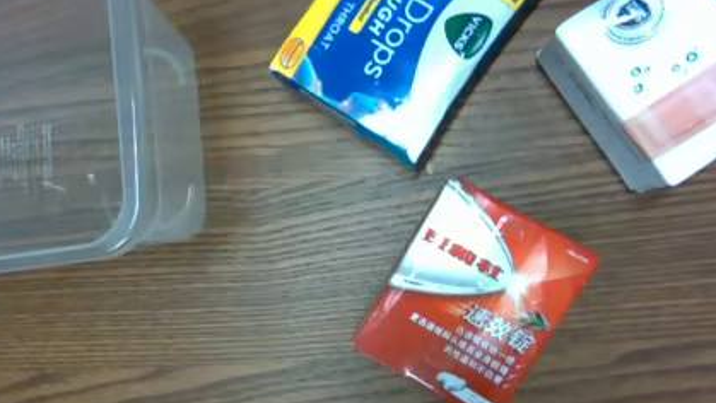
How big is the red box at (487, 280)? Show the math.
True size ≈ 8.3 cm
Edge pixels: (425, 384), (527, 217)
Size in the image = √((527 − 425)² + (384 − 217)²) = 196 px
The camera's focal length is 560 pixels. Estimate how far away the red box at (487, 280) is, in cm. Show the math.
Distance = focal length × true size / size in the image = 560 × 8.3 / 196 = 23.7 cm
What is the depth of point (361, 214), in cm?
27.8
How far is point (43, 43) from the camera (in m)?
0.318
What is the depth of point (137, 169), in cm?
20.6
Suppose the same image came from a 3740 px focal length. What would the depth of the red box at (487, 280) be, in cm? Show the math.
Distance = focal length × true size / size in the image = 3740 × 8.3 / 196 = 158.4 cm
